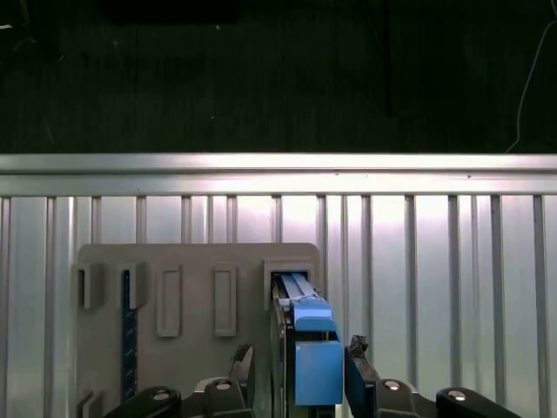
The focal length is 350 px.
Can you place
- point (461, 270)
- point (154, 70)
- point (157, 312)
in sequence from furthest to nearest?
1. point (154, 70)
2. point (461, 270)
3. point (157, 312)

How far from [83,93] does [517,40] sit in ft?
4.85

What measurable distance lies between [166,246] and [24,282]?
0.13 meters

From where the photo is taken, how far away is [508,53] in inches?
46.23

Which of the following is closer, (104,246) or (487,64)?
(104,246)

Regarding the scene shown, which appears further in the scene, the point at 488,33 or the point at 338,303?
the point at 488,33

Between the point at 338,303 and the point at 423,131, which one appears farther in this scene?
the point at 423,131

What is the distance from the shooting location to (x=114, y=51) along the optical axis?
111.9 cm

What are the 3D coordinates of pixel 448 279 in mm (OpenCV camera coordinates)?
(154, 59, 308)

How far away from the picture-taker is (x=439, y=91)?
1152 millimetres

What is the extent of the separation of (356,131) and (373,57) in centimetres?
26.4

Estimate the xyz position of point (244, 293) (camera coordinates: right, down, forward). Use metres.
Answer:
(-0.027, 0.067, 0.292)

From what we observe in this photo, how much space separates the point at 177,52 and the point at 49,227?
0.99 meters

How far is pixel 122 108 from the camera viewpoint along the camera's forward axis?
1113mm

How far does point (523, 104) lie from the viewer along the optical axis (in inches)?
45.84

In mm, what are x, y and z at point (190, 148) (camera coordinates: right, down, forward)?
(-282, -211, 1114)

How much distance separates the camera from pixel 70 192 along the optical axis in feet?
0.99

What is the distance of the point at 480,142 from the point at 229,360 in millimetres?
1181

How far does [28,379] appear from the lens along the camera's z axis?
0.960 ft

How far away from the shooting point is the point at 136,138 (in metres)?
1.11

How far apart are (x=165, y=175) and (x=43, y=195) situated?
4.30 inches

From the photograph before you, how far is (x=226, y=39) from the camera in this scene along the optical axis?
1132 millimetres

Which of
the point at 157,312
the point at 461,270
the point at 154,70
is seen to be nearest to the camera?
the point at 157,312
